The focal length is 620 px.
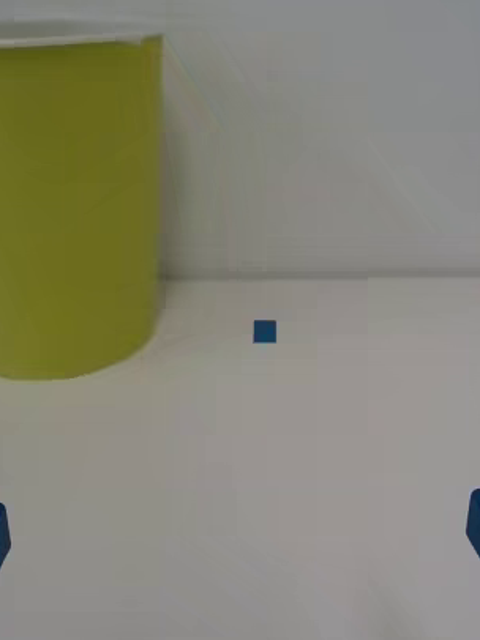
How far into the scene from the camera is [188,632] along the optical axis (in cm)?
27.5

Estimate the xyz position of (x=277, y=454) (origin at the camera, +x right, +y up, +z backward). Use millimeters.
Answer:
(23, -84, -384)

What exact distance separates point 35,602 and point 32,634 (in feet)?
0.055

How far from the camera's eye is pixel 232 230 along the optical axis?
59.0 centimetres

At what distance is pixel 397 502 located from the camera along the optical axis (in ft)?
1.141

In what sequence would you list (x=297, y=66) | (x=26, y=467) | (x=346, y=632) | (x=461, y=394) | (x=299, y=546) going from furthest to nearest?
1. (x=297, y=66)
2. (x=461, y=394)
3. (x=26, y=467)
4. (x=299, y=546)
5. (x=346, y=632)

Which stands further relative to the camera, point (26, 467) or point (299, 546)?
point (26, 467)

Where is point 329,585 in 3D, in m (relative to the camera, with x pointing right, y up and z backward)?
(0.043, -0.130, -0.298)

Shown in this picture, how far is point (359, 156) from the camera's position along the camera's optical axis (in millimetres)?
555

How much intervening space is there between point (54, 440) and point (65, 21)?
0.331 metres

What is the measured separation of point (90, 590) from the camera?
29.4cm

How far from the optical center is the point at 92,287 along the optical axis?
0.430m

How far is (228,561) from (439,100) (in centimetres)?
41.8

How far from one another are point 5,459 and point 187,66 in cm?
34.1

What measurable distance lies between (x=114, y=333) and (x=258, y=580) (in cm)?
22.5

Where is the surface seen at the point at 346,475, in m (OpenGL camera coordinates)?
(0.063, -0.093, -0.368)

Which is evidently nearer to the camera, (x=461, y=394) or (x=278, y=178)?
(x=461, y=394)

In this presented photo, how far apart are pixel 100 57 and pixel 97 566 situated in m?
0.277

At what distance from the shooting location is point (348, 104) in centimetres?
53.2

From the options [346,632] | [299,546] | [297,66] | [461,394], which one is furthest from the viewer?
[297,66]

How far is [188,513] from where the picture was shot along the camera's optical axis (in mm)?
340

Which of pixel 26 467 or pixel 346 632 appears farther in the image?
pixel 26 467

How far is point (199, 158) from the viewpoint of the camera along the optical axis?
1.819 feet
